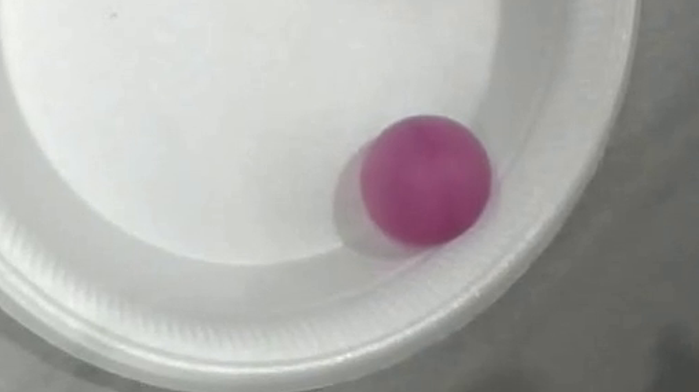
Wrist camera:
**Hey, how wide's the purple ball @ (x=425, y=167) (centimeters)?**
about 4.0 cm

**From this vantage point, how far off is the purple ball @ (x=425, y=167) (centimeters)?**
about 30.7 cm

